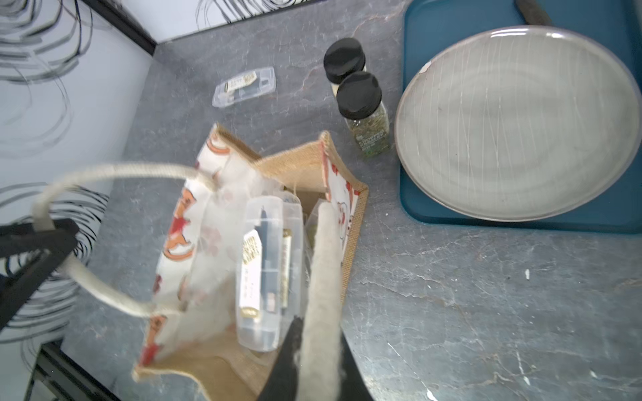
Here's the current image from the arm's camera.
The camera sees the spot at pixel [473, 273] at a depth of 23.8 cm.
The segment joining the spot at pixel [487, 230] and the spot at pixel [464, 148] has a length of 8.8 cm.
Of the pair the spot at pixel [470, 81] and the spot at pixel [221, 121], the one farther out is the spot at pixel [221, 121].
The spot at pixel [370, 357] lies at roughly 25.9 cm from the camera.
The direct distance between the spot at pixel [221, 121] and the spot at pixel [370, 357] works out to 43.4 cm.
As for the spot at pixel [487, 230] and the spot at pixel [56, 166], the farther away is the spot at pixel [56, 166].
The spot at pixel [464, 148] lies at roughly 25.5 cm from the camera.
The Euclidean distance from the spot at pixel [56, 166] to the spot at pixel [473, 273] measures 80.0 cm.
